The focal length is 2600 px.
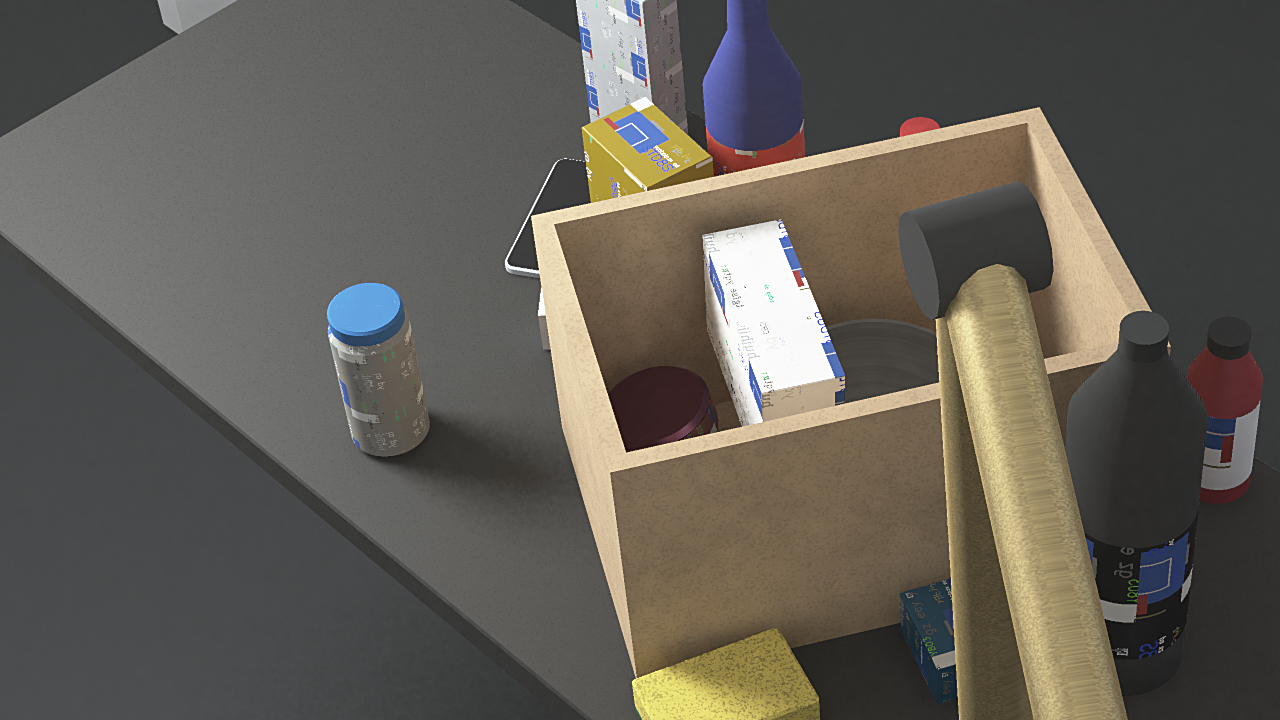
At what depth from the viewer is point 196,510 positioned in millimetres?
3171

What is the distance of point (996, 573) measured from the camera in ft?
4.925

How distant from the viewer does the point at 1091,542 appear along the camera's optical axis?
1.693m

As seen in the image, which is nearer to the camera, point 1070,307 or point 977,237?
point 977,237

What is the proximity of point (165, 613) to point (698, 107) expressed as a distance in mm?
1082

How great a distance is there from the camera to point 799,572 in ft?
5.861

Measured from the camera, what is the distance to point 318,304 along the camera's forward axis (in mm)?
2134

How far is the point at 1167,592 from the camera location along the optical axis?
1.719 m

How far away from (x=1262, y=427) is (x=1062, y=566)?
6.260 feet

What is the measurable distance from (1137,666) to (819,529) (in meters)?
0.235

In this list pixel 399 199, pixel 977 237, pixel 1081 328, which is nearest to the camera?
pixel 977 237

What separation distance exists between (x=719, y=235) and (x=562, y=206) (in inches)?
13.46

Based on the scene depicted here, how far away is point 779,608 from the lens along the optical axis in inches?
71.18

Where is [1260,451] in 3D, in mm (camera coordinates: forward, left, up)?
(3100, -739, -109)

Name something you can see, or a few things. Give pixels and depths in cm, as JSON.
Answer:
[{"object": "jar", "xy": [377, 369], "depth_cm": 193.2}]

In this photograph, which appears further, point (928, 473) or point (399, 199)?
point (399, 199)

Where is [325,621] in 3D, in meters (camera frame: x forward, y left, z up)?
(3.029, 0.366, -0.304)

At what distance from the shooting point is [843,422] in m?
1.693
